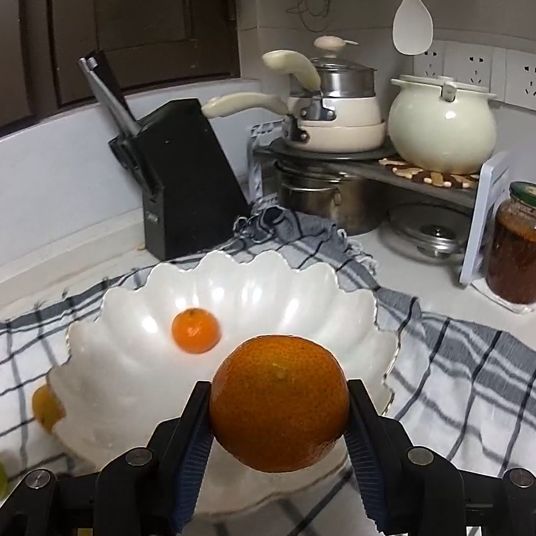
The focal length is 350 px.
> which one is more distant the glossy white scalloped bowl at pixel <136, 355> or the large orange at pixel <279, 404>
glossy white scalloped bowl
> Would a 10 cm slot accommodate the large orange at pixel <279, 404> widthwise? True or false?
True
